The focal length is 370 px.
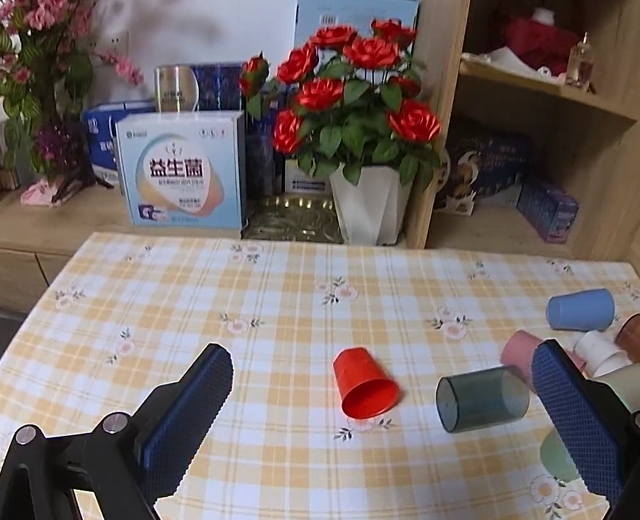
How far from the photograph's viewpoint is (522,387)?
35.2 centimetres

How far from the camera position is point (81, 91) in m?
0.857

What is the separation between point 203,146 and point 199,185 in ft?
0.283

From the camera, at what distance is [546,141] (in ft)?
2.830

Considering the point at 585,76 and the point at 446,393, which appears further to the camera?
the point at 585,76

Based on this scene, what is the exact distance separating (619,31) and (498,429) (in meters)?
0.833

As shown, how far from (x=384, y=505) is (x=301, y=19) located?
888 mm

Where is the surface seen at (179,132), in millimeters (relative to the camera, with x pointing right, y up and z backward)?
(-285, 244, -670)

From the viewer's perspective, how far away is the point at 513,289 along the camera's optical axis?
0.601m

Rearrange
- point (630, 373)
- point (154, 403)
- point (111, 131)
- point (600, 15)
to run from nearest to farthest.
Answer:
point (154, 403)
point (630, 373)
point (600, 15)
point (111, 131)

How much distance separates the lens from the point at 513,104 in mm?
837

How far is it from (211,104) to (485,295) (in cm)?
68.1

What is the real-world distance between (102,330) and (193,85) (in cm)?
53.5

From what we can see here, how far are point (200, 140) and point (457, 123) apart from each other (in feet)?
1.898

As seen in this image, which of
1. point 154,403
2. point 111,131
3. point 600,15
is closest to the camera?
point 154,403

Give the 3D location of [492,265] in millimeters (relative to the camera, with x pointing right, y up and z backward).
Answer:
(331, -13, -664)

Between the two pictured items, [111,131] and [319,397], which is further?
[111,131]

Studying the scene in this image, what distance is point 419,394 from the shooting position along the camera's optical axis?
429 millimetres

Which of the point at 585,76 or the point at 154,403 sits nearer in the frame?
the point at 154,403

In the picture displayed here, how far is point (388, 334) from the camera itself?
518mm

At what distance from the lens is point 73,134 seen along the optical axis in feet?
2.787

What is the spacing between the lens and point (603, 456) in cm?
5.6

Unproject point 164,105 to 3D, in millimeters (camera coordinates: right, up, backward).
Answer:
(-366, 339, -744)
